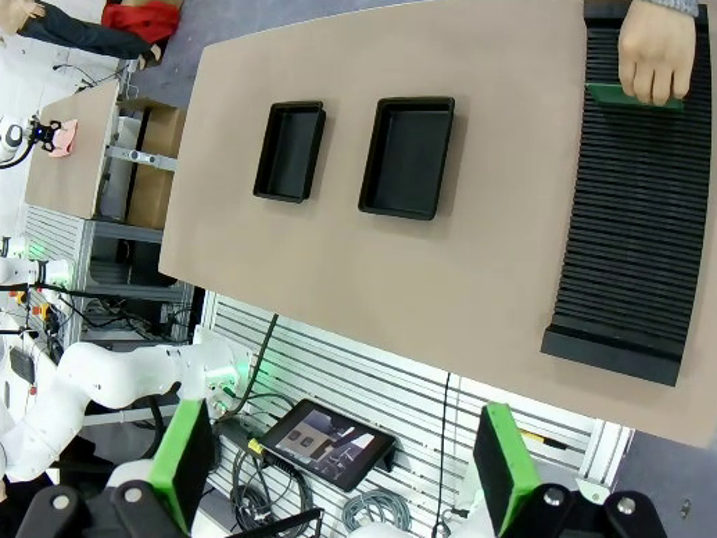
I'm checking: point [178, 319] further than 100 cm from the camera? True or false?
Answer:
True.
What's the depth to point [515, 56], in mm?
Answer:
672 mm.
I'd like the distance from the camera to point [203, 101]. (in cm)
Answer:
113.0 cm.
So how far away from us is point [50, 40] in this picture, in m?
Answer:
2.495 m.
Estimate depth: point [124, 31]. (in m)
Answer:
2.825 m.
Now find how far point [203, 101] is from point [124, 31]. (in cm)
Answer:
239.8 cm.
